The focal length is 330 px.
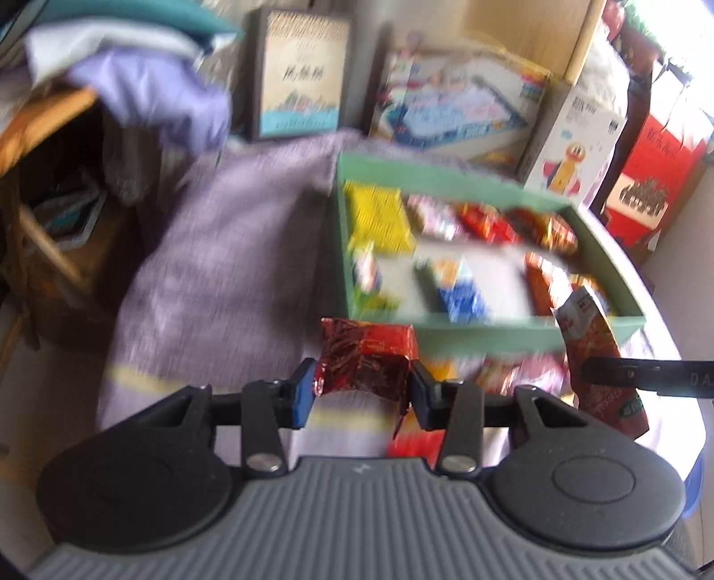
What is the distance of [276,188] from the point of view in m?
0.388

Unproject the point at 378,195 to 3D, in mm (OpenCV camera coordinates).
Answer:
(22, -110, 390)

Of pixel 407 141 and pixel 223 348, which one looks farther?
pixel 407 141

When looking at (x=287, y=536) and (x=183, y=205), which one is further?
(x=183, y=205)

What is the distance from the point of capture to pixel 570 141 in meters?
0.472

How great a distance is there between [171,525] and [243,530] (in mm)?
13

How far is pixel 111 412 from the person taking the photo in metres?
0.179

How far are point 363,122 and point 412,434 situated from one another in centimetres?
52.2

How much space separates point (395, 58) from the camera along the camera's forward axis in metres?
0.450

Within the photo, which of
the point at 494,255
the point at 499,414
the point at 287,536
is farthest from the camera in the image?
the point at 494,255

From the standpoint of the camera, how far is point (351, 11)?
412 mm

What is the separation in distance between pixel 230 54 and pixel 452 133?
408mm

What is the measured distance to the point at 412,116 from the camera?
0.527 meters

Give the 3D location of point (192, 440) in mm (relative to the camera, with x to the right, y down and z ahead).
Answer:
(-38, 35, 63)

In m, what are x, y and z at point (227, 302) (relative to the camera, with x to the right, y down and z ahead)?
(-0.115, 0.014, 0.272)

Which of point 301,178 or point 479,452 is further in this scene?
point 301,178

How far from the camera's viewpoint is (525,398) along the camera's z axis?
0.087 metres

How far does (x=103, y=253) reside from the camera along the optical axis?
0.509 metres

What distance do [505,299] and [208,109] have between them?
0.371m

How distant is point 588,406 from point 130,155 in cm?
72.2

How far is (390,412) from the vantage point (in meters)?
0.238

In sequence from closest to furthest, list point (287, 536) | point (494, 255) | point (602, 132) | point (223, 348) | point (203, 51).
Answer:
point (287, 536) → point (223, 348) → point (203, 51) → point (494, 255) → point (602, 132)

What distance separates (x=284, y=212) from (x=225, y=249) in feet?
0.266
